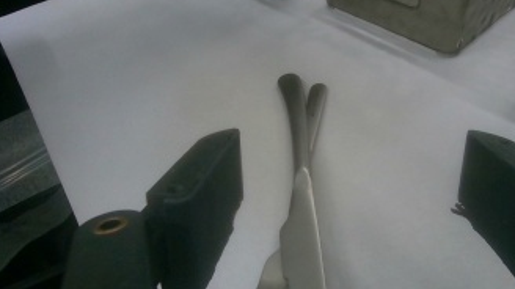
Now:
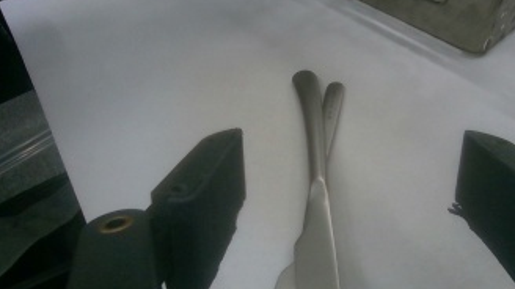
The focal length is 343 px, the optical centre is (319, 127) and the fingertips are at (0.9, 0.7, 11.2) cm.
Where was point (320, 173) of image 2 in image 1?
[304, 164]
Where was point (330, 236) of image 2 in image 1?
[313, 221]
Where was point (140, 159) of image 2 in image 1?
[132, 162]
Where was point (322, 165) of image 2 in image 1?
[306, 158]
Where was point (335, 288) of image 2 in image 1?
[319, 267]
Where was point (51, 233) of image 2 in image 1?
[41, 236]
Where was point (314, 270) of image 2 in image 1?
[299, 253]
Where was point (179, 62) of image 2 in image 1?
[169, 70]
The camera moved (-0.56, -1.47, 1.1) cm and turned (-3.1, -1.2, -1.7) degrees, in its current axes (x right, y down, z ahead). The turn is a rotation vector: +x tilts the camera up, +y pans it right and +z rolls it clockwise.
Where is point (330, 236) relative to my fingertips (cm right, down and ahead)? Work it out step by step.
Same point in image 1: (313, 221)
Lens distortion: small
With the camera's turn undone = (313, 221) rotated by (3.1, 1.2, 1.7) degrees = (318, 201)
Shift in y = 201 − 236 = -35 px
Pixels from centre = 201 − 127 = 74 px
Depth = (focal length × move down − pixels from centre × move ahead) ÷ shift = (343 × (-1.47) − 74 × 1.1) ÷ (-35) = (-504.21 − 81.4) ÷ (-35) = -585.61 ÷ (-35) = 16.7 cm
Right of the camera = (x − centre x) × depth ÷ focal length = (330 − 319) × 16.7 ÷ 343 = 0.5 cm
Down from the camera = (y − centre y) × depth ÷ focal length = (236 − 127) × 16.7 ÷ 343 = 5.3 cm
Offset = (right, down, depth) − fingertips = (0.5, 5.3, 16.7) − (0.9, 0.7, 11.2) = (-0.4, 4.6, 5.5) cm
Between the fingers? no
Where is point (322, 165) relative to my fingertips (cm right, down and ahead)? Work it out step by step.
Same point in image 1: (306, 158)
Lens distortion: small
With the camera's turn undone = (306, 158) rotated by (3.1, 1.2, 1.7) degrees = (313, 139)
Shift in y = 139 − 165 = -26 px
Pixels from centre = 139 − 127 = 12 px
Depth = (focal length × move down − pixels from centre × move ahead) ÷ shift = (343 × (-1.47) − 12 × 1.1) ÷ (-26) = (-504.21 − 13.2) ÷ (-26) = -517.41 ÷ (-26) = 19.9 cm
Right of the camera = (x − centre x) × depth ÷ focal length = (322 − 319) × 19.9 ÷ 343 = 0.2 cm
Down from the camera = (y − centre y) × depth ÷ focal length = (165 − 127) × 19.9 ÷ 343 = 2.2 cm
Offset = (right, down, depth) − fingertips = (0.2, 2.2, 19.9) − (0.9, 0.7, 11.2) = (-0.7, 1.5, 8.7) cm
Between the fingers? no
